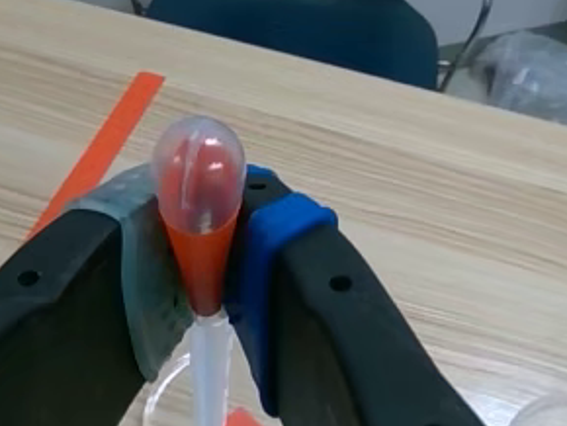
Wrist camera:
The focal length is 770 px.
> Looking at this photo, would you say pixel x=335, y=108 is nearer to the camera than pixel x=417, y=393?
no
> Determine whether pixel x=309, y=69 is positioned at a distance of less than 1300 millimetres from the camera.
yes
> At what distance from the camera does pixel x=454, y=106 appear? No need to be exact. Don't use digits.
five hundred sixty-five millimetres
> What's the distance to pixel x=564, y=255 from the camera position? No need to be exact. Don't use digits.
four hundred seventy-nine millimetres
